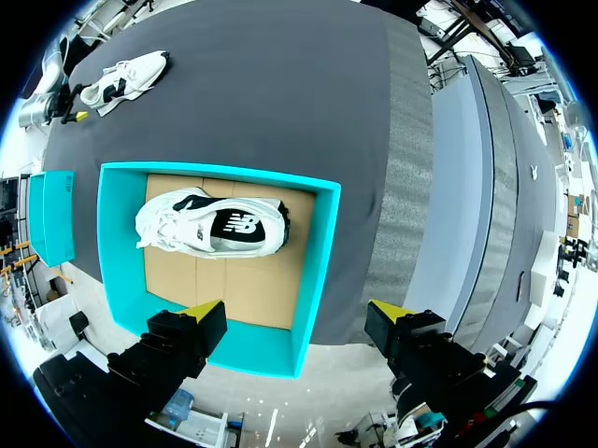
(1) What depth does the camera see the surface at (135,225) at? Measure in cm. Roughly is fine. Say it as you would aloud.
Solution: Thirty-one centimetres.
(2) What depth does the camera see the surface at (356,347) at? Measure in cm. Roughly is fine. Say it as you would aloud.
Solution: One hundred thirty-three centimetres.
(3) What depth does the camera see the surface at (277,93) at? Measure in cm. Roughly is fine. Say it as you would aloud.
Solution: Thirty-two centimetres.
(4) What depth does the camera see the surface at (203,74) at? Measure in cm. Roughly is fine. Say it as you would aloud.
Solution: Thirty centimetres.
